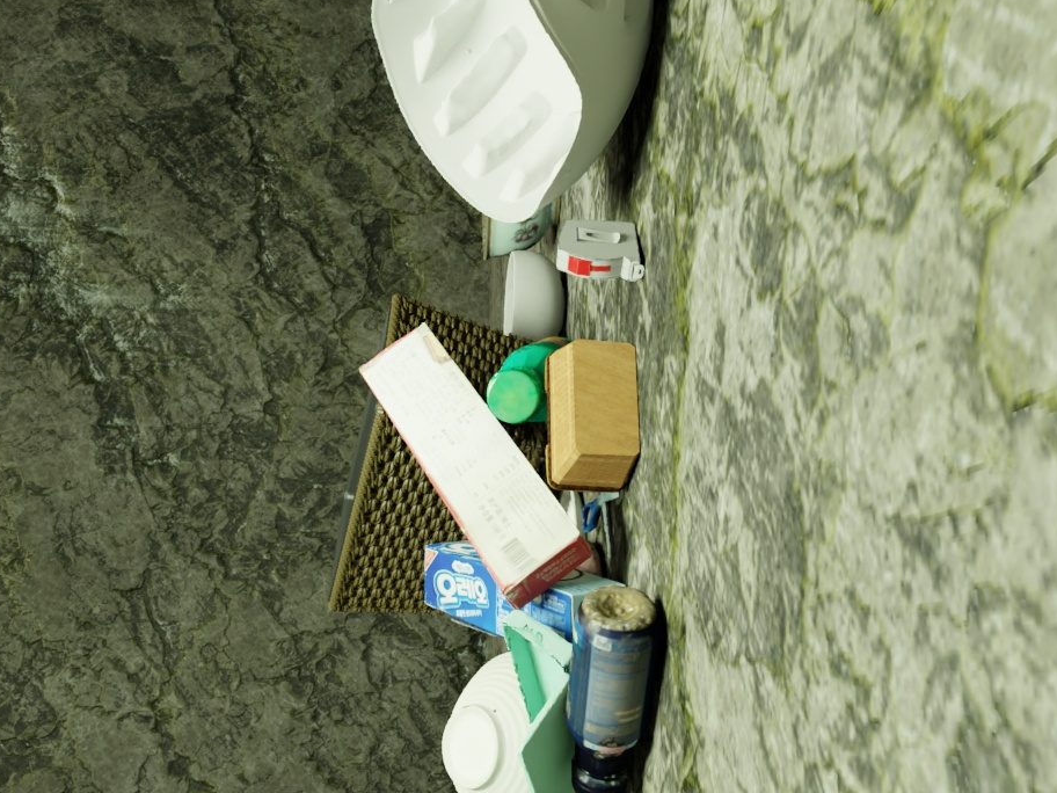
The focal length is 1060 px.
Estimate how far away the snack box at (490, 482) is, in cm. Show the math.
Edge pixels: (396, 340), (555, 582)
Physical size ~ 23.6 cm
Apparent size = sqrt((555 - 396)**2 + (582 - 340)**2) = 290 px
Depth = focal length * physical size / apparent size = 1060 * 23.6 / 290 = 86.3 cm
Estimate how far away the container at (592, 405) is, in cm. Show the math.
Edge pixels: (592, 340), (592, 491)
Physical size ~ 11.4 cm
Apparent size = 491 - 340 = 151 px
Depth = focal length * physical size / apparent size = 1060 * 11.4 / 151 = 80.0 cm
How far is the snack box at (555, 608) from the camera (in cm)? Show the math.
Edge pixels: (425, 546), (597, 588)
Physical size ~ 14.7 cm
Apparent size = sqrt((597 - 425)**2 + (588 - 546)**2) = 177 px
Depth = focal length * physical size / apparent size = 1060 * 14.7 / 177 = 88.0 cm
